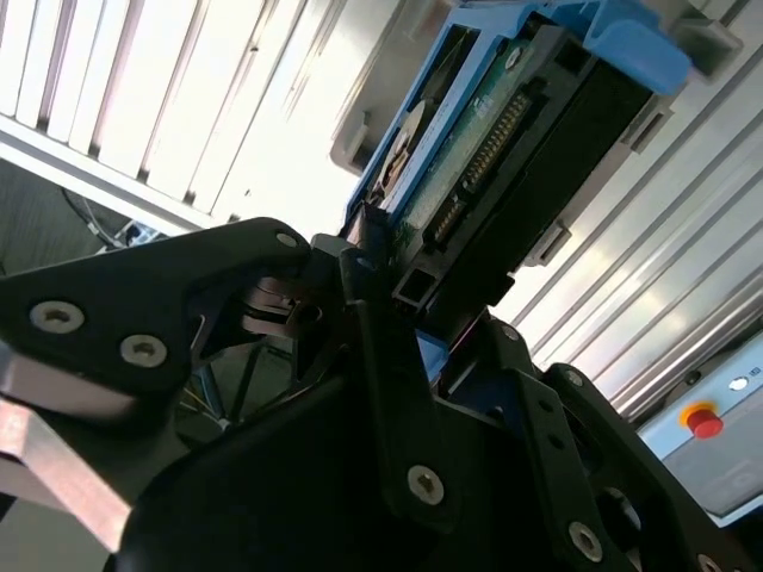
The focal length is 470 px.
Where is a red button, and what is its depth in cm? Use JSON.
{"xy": [703, 422], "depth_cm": 45.7}
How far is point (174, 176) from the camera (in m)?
0.39
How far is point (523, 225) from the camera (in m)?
0.11
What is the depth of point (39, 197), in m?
1.28
